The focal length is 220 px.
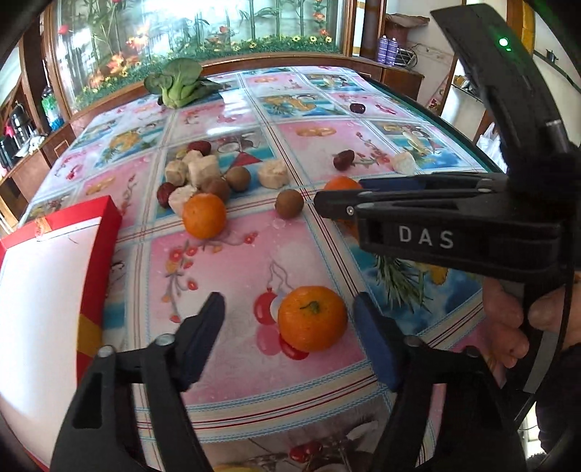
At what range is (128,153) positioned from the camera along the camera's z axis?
23.5 centimetres

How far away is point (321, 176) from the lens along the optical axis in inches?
7.73

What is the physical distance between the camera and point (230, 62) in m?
0.864

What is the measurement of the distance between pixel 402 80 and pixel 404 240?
161.0 centimetres

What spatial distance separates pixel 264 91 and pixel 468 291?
0.445m

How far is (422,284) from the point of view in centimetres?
13.1

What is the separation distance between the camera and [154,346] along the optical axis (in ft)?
0.213

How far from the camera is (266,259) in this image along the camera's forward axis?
0.143 meters

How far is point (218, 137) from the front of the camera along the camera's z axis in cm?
24.1

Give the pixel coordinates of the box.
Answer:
[47, 291]

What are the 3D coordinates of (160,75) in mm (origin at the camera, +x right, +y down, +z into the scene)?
(-234, -300, 276)

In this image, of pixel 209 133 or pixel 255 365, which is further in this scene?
pixel 209 133

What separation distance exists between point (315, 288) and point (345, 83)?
522mm

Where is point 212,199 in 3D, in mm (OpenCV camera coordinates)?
(-50, -27, 143)

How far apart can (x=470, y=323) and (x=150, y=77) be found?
1.808ft

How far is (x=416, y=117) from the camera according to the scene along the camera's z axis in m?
0.331

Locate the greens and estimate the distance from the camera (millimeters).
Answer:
[178,85], 295 millimeters

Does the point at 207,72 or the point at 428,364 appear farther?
the point at 207,72

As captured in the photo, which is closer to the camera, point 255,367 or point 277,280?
point 255,367
